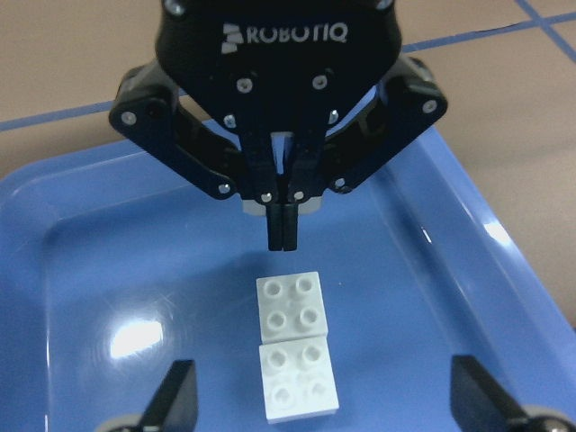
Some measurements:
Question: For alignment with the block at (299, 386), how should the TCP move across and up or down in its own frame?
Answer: Shift 8 mm left and 24 mm down.

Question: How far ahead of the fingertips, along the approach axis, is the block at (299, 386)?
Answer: It's 29 mm.

